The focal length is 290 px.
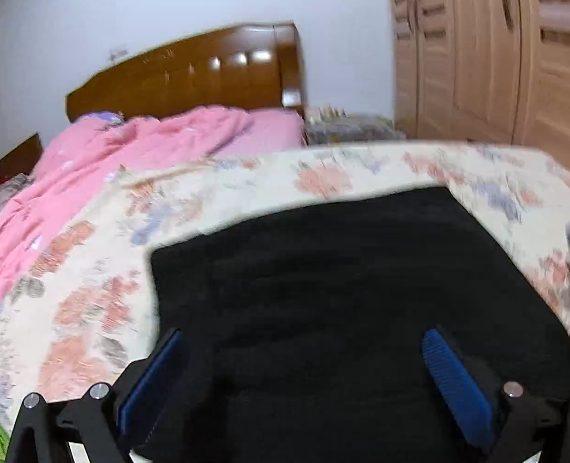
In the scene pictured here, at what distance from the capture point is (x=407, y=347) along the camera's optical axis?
0.453 ft

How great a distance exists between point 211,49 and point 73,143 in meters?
0.98

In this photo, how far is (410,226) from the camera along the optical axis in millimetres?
221

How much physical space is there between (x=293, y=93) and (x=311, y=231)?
1.64 meters

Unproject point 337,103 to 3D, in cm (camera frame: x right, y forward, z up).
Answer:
(33.3, 174.9, 85.8)

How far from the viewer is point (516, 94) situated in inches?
21.75

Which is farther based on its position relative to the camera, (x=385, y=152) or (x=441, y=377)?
(x=385, y=152)

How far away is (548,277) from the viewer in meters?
0.21

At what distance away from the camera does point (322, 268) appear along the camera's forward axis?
19.3cm

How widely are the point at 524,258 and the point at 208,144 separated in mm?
1031

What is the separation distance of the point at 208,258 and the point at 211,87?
1.68m

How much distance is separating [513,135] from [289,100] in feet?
4.30

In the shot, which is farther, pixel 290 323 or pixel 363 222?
pixel 363 222

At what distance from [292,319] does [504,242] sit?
0.889ft

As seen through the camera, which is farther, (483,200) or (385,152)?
(385,152)

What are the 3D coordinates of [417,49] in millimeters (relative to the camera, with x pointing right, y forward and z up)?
(656, 1136, 962)

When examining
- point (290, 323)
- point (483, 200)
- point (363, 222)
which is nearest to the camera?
point (290, 323)

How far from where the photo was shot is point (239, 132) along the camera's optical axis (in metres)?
1.21

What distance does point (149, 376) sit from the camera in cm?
7.4

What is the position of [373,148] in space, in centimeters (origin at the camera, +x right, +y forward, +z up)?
(17.0, 52.6, 16.5)

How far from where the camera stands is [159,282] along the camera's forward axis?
0.622ft

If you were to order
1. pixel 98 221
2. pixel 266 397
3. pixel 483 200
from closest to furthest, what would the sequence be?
pixel 266 397, pixel 483 200, pixel 98 221

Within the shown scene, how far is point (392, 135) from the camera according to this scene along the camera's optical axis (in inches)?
56.31
